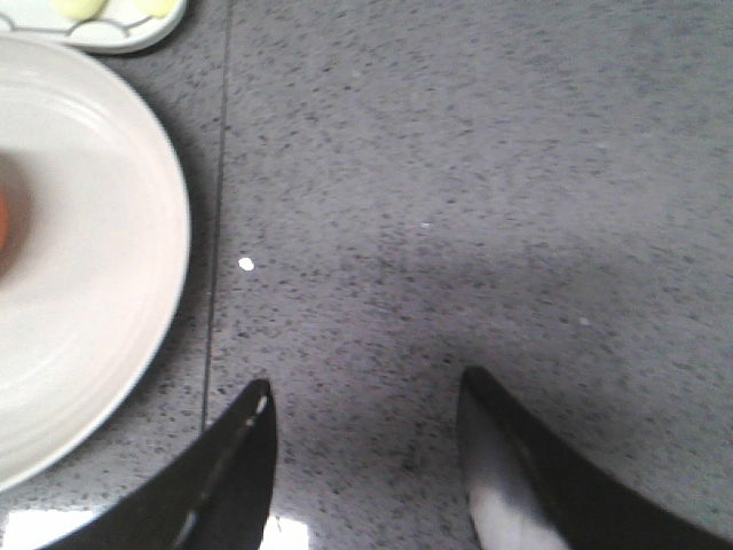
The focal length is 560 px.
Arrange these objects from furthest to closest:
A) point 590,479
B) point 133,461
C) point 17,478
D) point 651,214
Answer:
point 651,214 → point 133,461 → point 17,478 → point 590,479

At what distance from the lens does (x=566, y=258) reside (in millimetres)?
262

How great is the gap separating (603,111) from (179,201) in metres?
0.208

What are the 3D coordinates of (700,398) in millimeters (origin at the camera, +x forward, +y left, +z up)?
(247, -146, -59)

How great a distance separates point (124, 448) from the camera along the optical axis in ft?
0.753

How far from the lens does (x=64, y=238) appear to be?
25.0 centimetres

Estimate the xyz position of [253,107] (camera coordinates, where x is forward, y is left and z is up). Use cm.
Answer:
(27.5, 5.3, 7.5)

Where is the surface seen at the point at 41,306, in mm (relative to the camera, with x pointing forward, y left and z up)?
(242, 137, -19)

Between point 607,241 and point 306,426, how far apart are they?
16.1 cm

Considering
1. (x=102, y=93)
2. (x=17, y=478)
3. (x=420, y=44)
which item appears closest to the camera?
(x=17, y=478)

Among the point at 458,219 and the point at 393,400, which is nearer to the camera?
the point at 393,400

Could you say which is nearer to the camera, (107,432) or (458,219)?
(107,432)

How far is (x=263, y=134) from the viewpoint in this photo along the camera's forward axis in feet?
0.890

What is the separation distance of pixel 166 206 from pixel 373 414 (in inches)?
4.88

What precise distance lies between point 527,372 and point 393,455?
0.068 metres

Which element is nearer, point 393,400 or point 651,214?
point 393,400

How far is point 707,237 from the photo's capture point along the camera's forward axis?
0.268 m

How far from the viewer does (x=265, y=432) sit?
0.323 ft

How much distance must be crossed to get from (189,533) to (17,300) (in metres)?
0.219

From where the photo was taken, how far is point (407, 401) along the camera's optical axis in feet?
0.789

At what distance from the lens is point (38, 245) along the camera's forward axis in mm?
250

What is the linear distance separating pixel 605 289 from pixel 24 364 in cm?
25.2

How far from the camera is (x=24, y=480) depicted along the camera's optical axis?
0.736 feet
